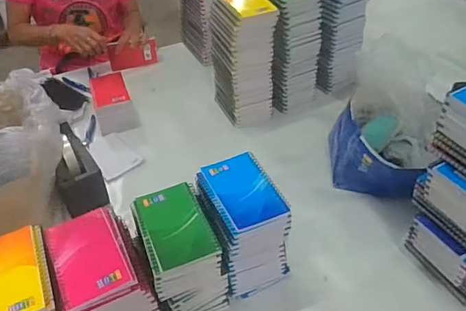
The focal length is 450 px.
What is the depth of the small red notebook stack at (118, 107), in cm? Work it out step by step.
Opposite edges: (105, 74), (123, 132)
Real span ≈ 14.4 cm
Span in the image = √((123 − 105)² + (132 − 74)²) = 61 px
Distance from the camera = focal length × real span / span in the image = 450 × 14.4 / 61 = 106.2 cm
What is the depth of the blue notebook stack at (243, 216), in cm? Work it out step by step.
Opposite edges: (228, 158), (271, 285)
Real span ≈ 20.7 cm
Span in the image = √((271 − 228)² + (285 − 158)²) = 134 px
Distance from the camera = focal length × real span / span in the image = 450 × 20.7 / 134 = 69.5 cm
